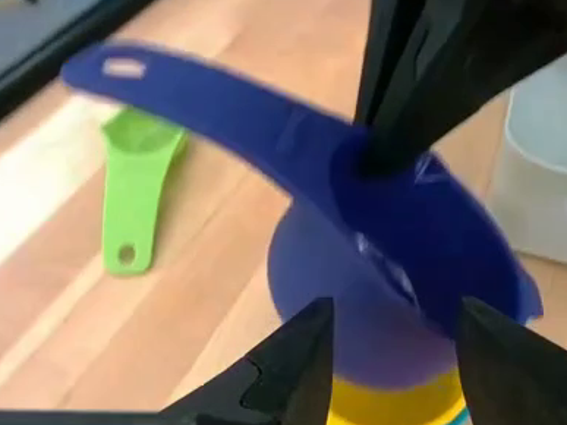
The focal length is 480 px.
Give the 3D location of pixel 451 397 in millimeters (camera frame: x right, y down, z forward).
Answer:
(64, 71, 171)

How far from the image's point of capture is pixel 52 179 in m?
0.345

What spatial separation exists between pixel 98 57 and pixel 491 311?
110mm

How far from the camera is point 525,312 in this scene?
0.135 metres

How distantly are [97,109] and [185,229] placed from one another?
14.2 cm

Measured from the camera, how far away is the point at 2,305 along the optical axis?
0.289 metres

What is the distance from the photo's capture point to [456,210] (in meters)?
0.152

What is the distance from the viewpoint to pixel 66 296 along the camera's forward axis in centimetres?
28.7

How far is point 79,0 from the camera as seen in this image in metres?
2.327

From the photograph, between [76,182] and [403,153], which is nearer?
[403,153]

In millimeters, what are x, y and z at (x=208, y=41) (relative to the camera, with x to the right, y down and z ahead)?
(-62, -146, 425)

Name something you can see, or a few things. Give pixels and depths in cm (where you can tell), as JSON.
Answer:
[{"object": "yellow cup", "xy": [383, 403], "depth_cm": 17.4}, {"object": "purple measuring cup", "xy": [388, 257]}]

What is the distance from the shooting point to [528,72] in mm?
133

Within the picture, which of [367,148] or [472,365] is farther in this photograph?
[367,148]

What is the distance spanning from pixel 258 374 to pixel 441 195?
4.21 inches

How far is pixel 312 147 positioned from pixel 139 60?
0.049 m

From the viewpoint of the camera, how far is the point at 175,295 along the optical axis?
0.279 m

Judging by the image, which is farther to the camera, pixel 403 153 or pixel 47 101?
pixel 47 101
